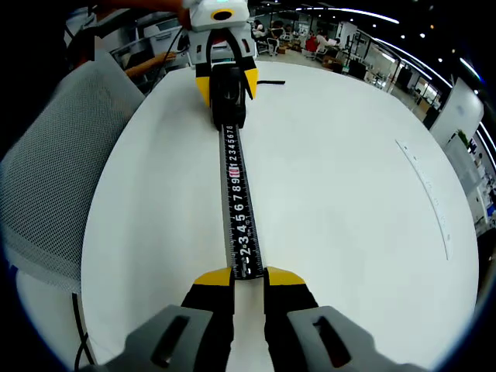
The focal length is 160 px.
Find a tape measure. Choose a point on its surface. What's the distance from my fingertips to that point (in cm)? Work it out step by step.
Where the fingertips would meet: at (255, 267), depth ≈ 12.5 cm
Tape measure: at (246, 265), depth ≈ 11.6 cm
Ahead = object depth - fingertip depth = 11.6 - 12.5 = -0.9 cm
Right of the fingertips ≈ -0.7 cm
Down from the fingertips ≈ -0.6 cm
Distance = sqrt(ahead^2 + right^2 + down^2) = sqrt((-0.9)^2 + (-0.7)^2 + (-0.6)^2) = 1.3 cm
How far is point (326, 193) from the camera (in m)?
0.169
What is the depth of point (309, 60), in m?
3.076
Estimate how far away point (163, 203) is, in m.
0.154
